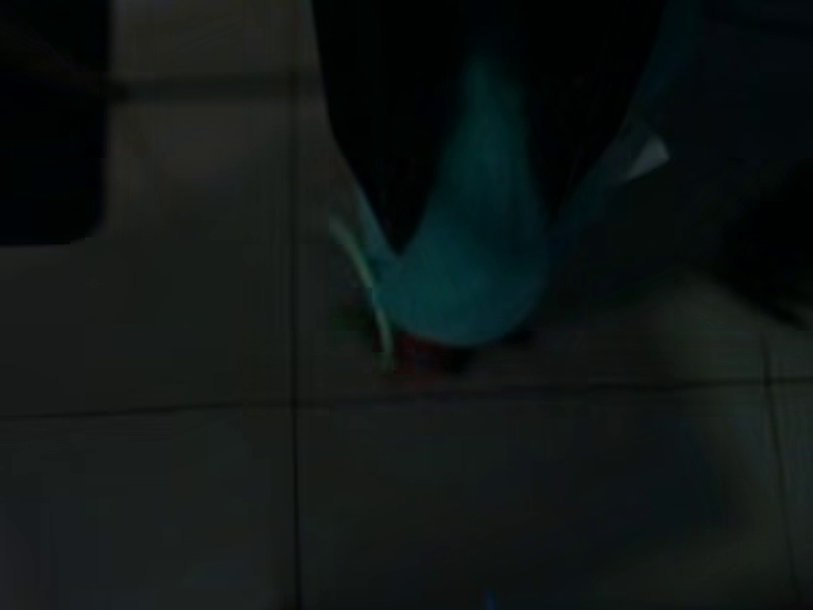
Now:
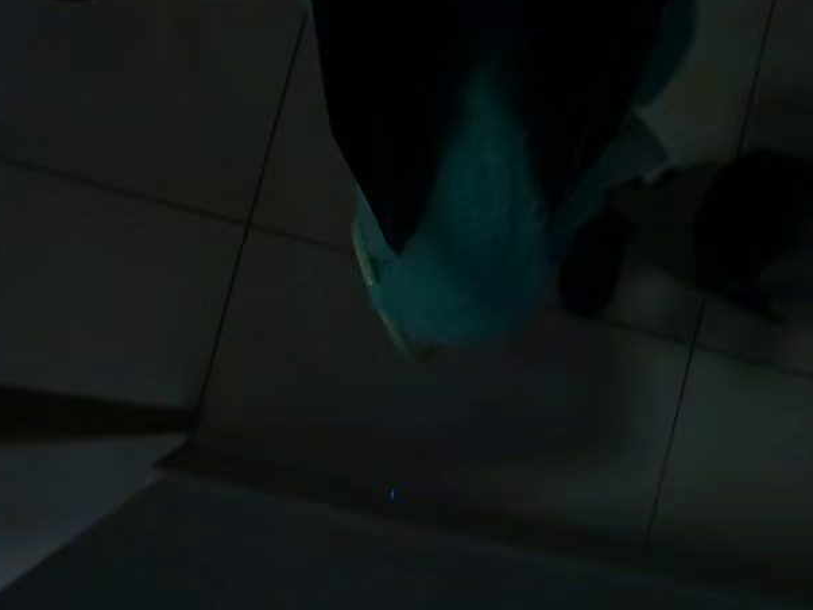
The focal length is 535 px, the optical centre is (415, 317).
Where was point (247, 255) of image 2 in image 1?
[305, 434]
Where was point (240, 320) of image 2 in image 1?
[315, 500]
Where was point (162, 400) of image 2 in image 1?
[258, 604]
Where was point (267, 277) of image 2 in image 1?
[330, 450]
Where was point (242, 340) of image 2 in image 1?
[321, 520]
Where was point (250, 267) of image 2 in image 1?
[310, 445]
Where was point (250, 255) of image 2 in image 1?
[307, 434]
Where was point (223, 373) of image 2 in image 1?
[311, 559]
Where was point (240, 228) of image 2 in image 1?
[291, 410]
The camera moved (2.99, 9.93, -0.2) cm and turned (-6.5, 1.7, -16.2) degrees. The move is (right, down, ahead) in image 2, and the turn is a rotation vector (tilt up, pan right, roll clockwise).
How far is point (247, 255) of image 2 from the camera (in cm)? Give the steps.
Same point in image 1: (305, 434)
Lens distortion: small
Without the rotation = (305, 434) rotated by (6.5, -1.7, 16.2) degrees = (271, 336)
Disparity in y = 336 - 255 = 81 px
Pixels from centre = 336 - 317 = 19 px
Depth = (focal length * move down - pixels from centre * move ahead) / disparity = (535 * 9.93 - 19 * (-0.2)) / 81 = (5312.55 - (-3.8)) / 81 = 5316.35 / 81 = 65.6 cm
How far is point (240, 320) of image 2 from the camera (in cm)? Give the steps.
Same point in image 1: (315, 500)
Lens distortion: small
Without the rotation = (315, 500) rotated by (6.5, -1.7, 16.2) degrees = (264, 400)
Disparity in y = 400 - 320 = 80 px
Pixels from centre = 400 - 317 = 83 px
Depth = (focal length * move down - pixels from centre * move ahead) / disparity = (535 * 9.93 - 83 * (-0.2)) / 80 = (5312.55 - (-16.6)) / 80 = 5329.15 / 80 = 66.6 cm
